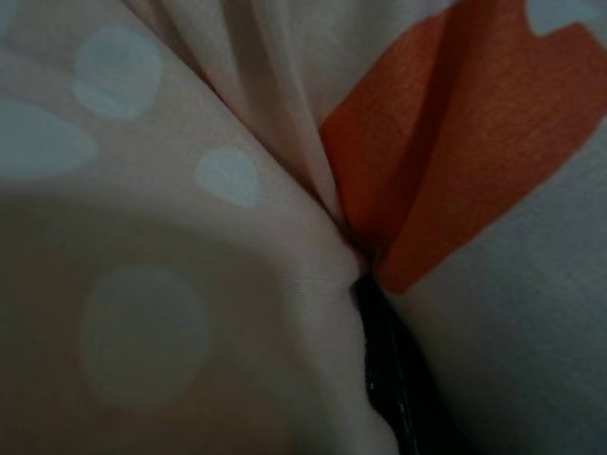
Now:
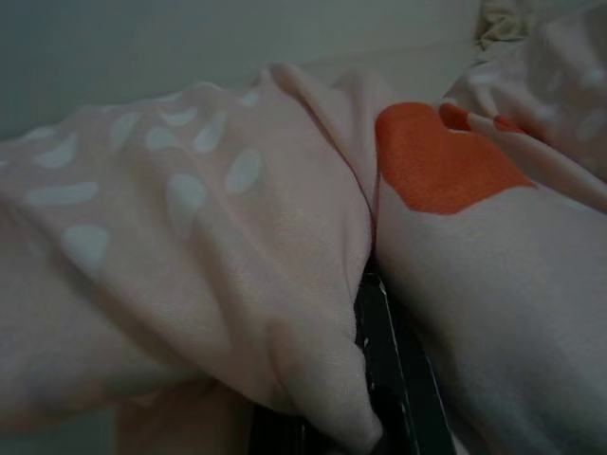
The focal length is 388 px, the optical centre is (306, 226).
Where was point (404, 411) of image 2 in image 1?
on the gripper
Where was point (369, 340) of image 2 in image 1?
moved
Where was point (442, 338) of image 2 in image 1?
moved
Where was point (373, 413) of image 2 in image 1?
on the gripper
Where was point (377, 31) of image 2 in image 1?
out of view
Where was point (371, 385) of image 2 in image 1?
on the gripper
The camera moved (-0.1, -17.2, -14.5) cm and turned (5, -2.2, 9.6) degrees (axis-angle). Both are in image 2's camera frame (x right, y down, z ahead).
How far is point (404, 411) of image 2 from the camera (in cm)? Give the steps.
Match in image 1: it moves with the camera, so can't triangulate
Depth ≈ 6.1 cm
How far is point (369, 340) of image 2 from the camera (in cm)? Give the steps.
Match in image 1: it moved, so can't triangulate
Depth ≈ 6.9 cm
